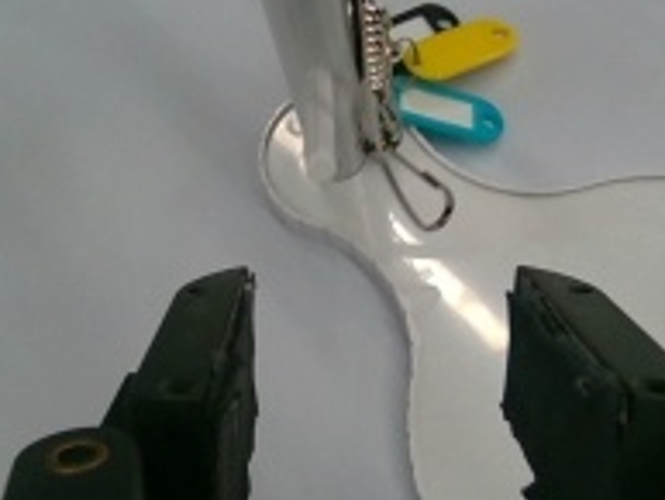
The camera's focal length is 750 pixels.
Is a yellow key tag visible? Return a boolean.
true
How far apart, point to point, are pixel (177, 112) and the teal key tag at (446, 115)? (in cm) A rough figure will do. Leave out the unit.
11
